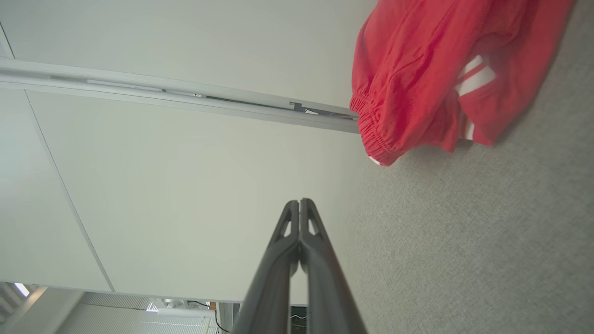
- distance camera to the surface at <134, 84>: 62.3 cm.
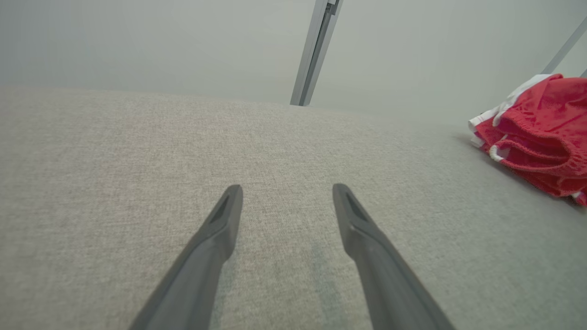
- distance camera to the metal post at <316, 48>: 57.4 cm.
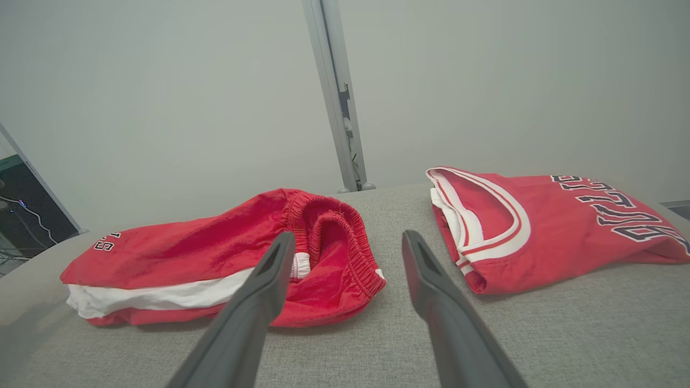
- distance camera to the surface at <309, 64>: 60.4 cm.
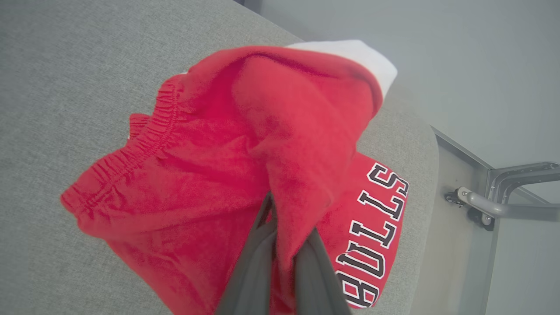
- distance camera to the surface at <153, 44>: 22.7 cm.
